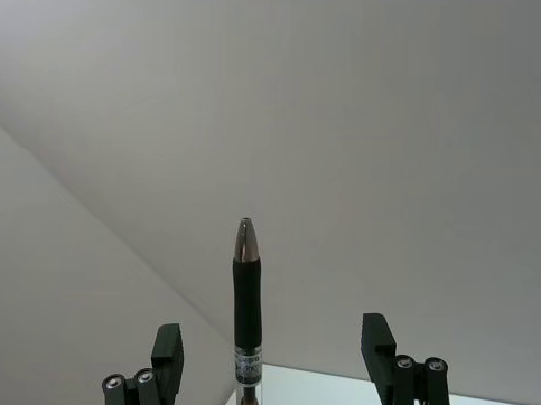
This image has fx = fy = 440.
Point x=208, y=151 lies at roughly 46cm from the camera.
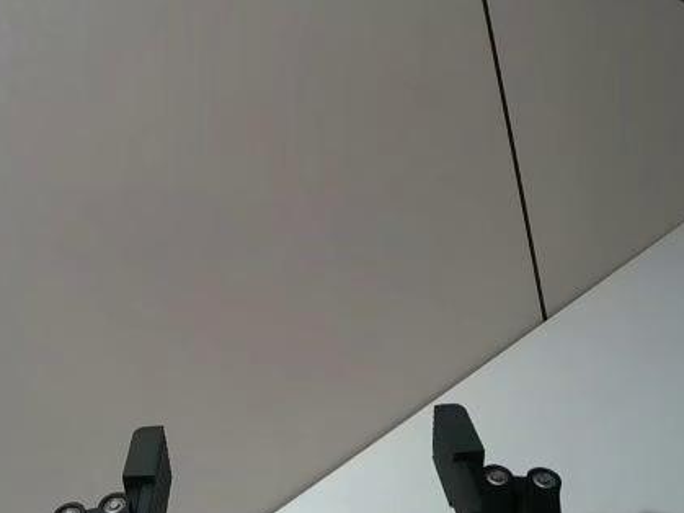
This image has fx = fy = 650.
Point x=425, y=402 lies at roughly 47cm from the camera.
